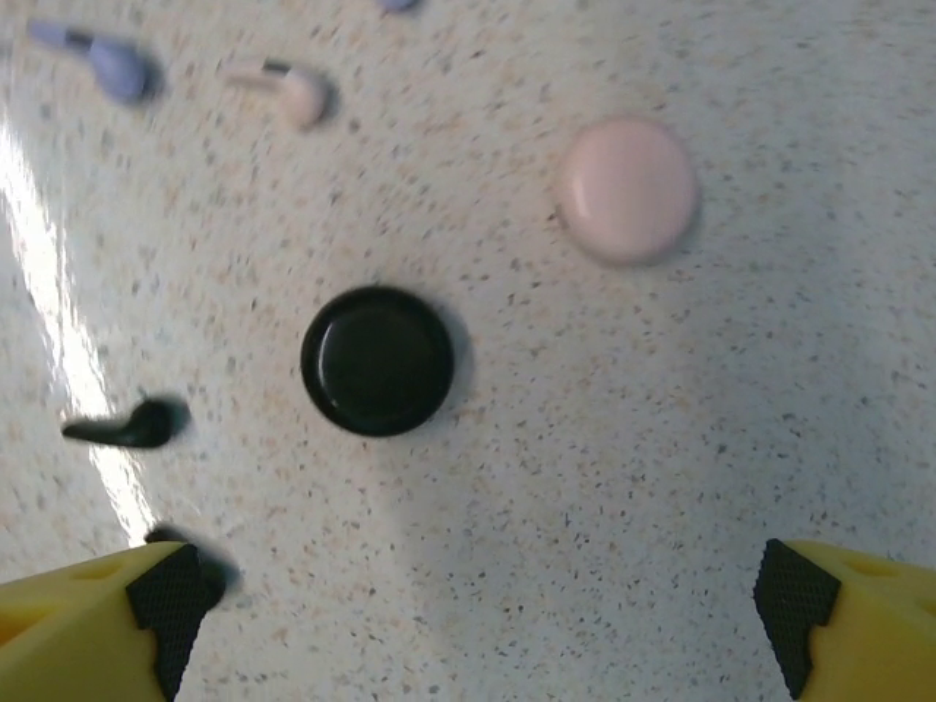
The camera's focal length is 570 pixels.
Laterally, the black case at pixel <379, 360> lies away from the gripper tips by 0.030 metres left.
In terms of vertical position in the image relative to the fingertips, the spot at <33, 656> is further down.
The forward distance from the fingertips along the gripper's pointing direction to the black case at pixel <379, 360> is 0.093 metres.
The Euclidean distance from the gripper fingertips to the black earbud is 0.139 metres.
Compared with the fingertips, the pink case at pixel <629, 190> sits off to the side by 0.050 metres right.
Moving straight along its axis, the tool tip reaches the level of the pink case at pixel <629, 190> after 0.124 metres.
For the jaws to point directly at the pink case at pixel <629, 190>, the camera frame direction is up.
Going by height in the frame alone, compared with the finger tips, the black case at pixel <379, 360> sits higher.
